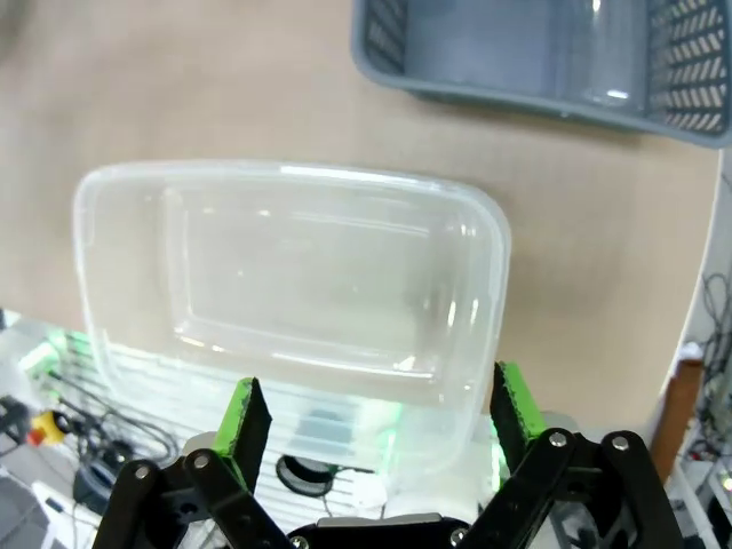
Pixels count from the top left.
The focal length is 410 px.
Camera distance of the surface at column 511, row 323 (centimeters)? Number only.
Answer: 34.1
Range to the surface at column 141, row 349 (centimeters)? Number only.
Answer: 36.6
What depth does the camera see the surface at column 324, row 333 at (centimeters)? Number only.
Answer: 37.6
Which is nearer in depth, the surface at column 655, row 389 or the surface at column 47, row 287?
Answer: surface at column 655, row 389
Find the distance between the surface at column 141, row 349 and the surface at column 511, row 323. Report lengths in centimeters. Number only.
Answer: 34.9
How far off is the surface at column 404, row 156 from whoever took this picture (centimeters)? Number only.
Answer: 31.7
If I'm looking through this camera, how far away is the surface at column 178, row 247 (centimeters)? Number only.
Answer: 38.0
